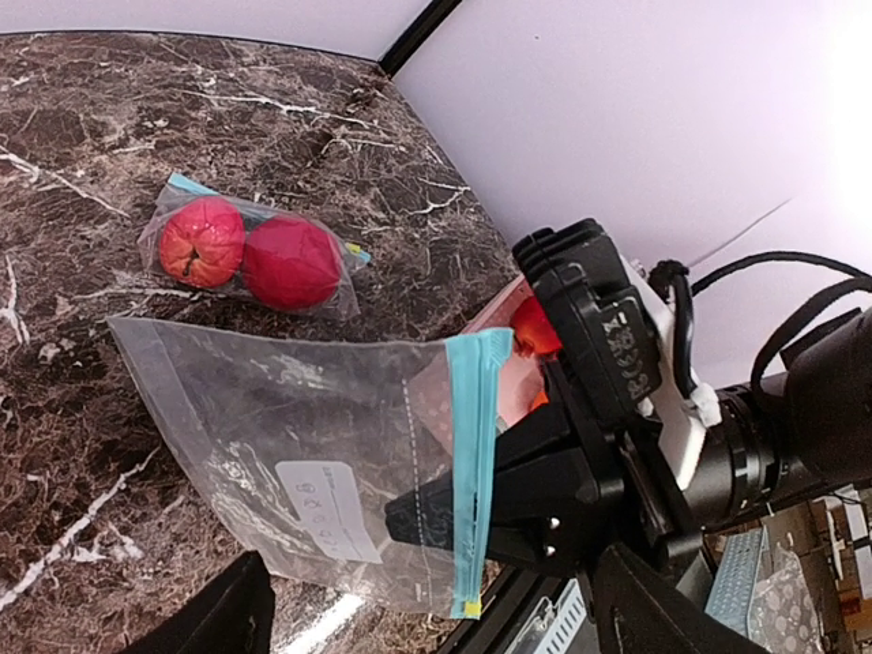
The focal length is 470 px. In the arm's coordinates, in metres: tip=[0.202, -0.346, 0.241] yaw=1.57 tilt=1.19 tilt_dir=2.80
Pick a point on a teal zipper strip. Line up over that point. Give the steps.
Teal zipper strip: at (477, 354)
Spot straight below the gripper: (198, 591)
Error right in the picture ≈ 0.004 m
Error up in the picture ≈ 0.052 m
Picture right, in the arm's axes = (cos(yaw), sin(yaw)) = (cos(1.57), sin(1.57)) = (0.001, 1.000)
Picture up, in the arm's axes = (-sin(yaw), cos(yaw)) = (-1.000, 0.001)
Move = error right × picture right + error up × picture up = 0.004 × (0.001, 1.000) + 0.052 × (-1.000, 0.001) = (-0.052, 0.004) m
Target = tip + move = (0.202, -0.346) + (-0.052, 0.004) = (0.150, -0.342) m
Distance to move = √((-0.052)² + 0.004²) = 0.052 m
Lined up before the move (within 0.02 m)? 0.052 ≥ 0.02, so no
